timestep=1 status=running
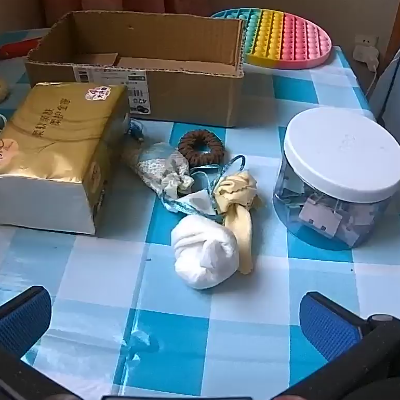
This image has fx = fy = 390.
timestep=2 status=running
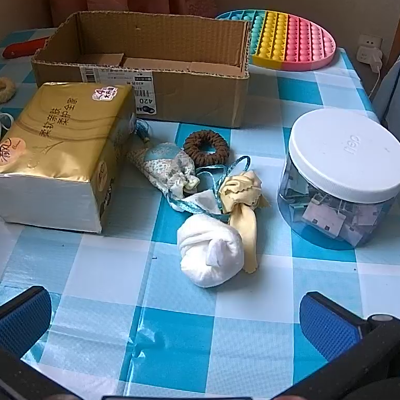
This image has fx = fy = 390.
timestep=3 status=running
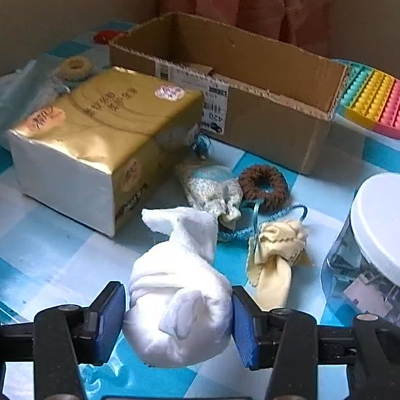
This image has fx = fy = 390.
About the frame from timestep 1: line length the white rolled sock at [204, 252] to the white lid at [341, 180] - 0.106 m.
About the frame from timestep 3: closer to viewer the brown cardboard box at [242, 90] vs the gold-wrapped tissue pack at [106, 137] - The gold-wrapped tissue pack.
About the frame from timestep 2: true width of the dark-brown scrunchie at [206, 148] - 0.043 m.
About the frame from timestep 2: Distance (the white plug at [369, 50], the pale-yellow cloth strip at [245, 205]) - 1.173 m.
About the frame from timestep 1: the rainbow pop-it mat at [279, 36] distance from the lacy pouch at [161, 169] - 0.361 m.
